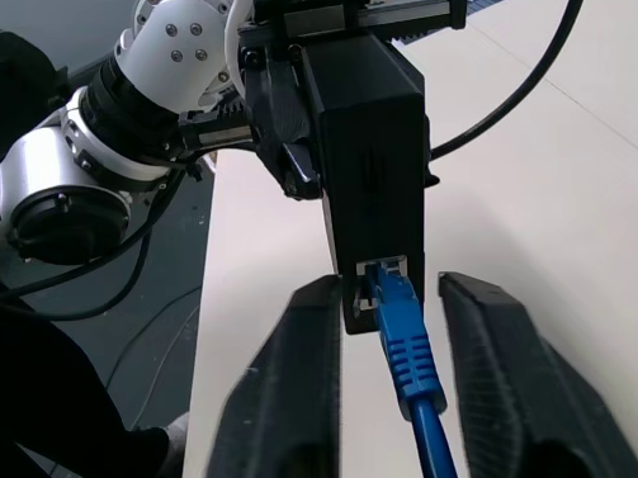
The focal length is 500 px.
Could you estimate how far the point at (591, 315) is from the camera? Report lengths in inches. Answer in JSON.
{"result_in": 11.6}
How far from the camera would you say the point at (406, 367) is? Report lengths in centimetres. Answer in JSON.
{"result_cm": 9.7}
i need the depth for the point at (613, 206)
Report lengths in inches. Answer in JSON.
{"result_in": 13.8}
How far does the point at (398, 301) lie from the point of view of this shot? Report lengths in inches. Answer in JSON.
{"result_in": 4.2}
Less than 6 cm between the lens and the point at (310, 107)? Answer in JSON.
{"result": false}
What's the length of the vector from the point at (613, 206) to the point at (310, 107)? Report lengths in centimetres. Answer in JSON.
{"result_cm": 31.2}
